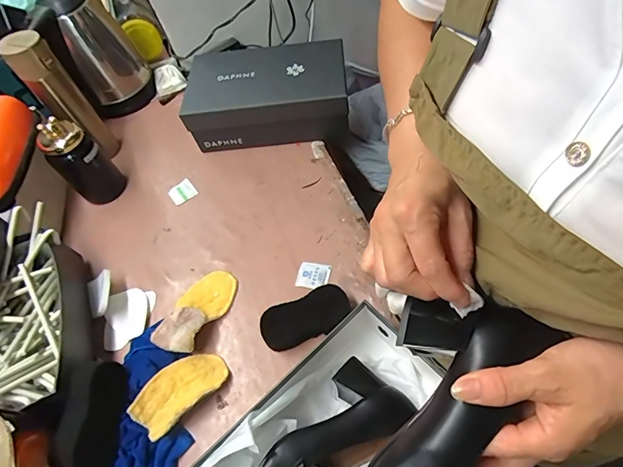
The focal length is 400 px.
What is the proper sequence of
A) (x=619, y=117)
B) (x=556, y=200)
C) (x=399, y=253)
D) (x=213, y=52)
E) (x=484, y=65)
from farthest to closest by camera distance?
(x=213, y=52)
(x=399, y=253)
(x=484, y=65)
(x=556, y=200)
(x=619, y=117)

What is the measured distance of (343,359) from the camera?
0.523m

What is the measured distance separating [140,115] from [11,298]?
46.8 cm

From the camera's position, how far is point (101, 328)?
628 mm

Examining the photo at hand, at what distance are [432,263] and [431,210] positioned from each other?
0.035 metres

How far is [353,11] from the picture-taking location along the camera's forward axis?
945 millimetres

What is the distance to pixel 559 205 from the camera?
0.197 meters

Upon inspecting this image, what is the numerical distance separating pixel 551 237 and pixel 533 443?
12.6 centimetres

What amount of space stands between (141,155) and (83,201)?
0.448ft

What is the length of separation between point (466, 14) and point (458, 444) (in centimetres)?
25.4

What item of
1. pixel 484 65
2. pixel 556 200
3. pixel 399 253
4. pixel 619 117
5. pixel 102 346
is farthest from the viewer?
pixel 102 346

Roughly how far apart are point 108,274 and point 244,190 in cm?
26.0

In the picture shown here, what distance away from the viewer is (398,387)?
501 mm

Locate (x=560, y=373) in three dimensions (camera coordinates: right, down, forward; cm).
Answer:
(14.5, 8.1, 22.1)

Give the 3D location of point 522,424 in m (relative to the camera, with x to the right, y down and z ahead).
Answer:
(0.131, 0.118, 0.237)

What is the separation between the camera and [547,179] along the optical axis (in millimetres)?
200

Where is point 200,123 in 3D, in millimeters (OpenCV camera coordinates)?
(-199, -199, 743)

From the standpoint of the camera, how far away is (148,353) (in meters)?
0.574

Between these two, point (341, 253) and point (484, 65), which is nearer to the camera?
point (484, 65)

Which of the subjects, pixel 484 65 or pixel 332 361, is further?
pixel 332 361

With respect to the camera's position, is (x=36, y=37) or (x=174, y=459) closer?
(x=174, y=459)

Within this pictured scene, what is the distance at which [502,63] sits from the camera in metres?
0.211

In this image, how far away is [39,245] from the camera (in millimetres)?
593
